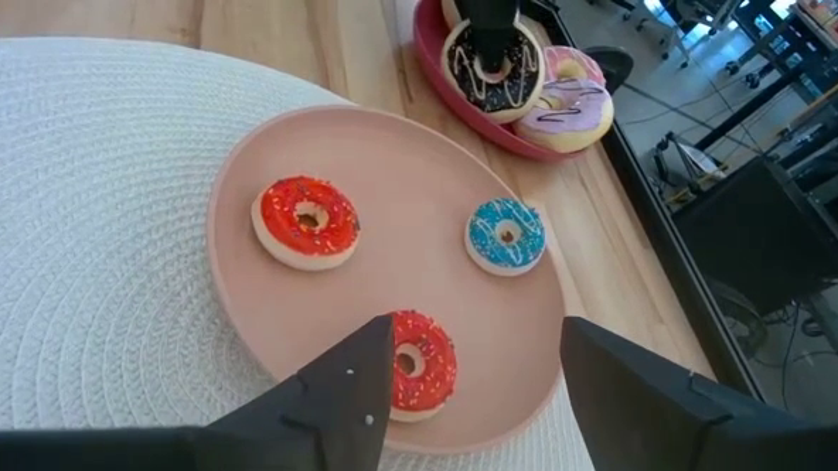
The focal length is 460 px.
how far ahead of the gripper tips is the chocolate donut at (503, 94) along its axis
[1] 0.521 m [2] 0.276 m [3] 0.147 m
2
distance from fingertips to the blue donut at (506, 231)?
[1] 0.171 m [2] 0.094 m [3] 0.052 m [4] 0.311 m
1
What lateral offset separates the chocolate donut at (503, 94) from the gripper's fingertips?
[1] 0.035 m to the left [2] 0.035 m to the right
2
How far ahead of the fingertips, along the gripper's axis, is the salmon-pink plate at (414, 183)?
[1] 0.306 m [2] 0.185 m
2
Find the gripper-frame vertical offset from the pointing axis to the chocolate donut at (503, 94).
[1] 0.051 m up [2] 0.051 m down
1
distance left right from fingers to the salmon-pink plate at (414, 183)?
[1] 0.028 m to the left [2] 0.028 m to the right
1
